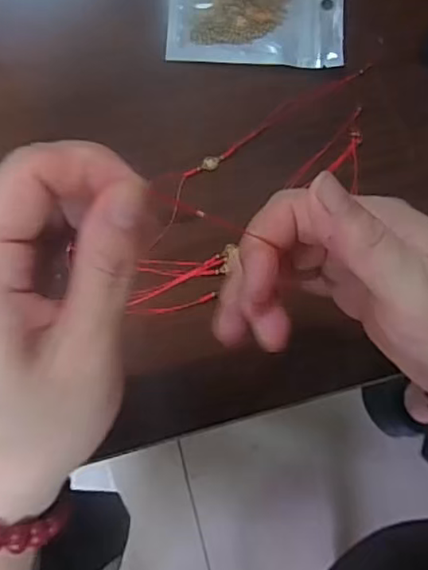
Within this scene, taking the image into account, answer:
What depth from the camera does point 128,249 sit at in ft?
0.65

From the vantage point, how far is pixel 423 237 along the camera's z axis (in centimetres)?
22.7

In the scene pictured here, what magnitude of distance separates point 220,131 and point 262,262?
0.499 feet

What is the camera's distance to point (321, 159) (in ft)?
1.15

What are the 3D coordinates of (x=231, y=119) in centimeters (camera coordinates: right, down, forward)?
(1.1, -10.4, 36.5)

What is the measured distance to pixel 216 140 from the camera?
36.7cm

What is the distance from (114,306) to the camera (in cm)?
19.8

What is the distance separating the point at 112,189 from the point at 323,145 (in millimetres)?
191

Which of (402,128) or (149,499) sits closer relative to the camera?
(402,128)

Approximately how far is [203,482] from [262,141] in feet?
1.79

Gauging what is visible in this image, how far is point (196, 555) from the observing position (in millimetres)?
797

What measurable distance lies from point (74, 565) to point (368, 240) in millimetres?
181

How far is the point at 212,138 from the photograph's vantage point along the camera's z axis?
0.37 meters

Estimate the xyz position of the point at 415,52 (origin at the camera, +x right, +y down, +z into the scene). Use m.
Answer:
(0.124, -0.143, 0.352)

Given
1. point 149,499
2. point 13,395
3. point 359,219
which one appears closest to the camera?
point 13,395

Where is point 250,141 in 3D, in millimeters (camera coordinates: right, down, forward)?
(22, -86, 349)

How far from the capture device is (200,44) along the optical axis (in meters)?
0.34

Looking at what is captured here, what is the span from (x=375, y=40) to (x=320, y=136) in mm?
71

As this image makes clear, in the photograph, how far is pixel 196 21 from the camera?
34.3cm

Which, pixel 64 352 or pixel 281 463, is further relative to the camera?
pixel 281 463

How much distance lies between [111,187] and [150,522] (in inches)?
26.24

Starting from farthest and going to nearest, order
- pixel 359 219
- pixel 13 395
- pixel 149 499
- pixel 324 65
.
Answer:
pixel 149 499 → pixel 324 65 → pixel 359 219 → pixel 13 395

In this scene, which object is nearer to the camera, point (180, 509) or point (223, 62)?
point (223, 62)
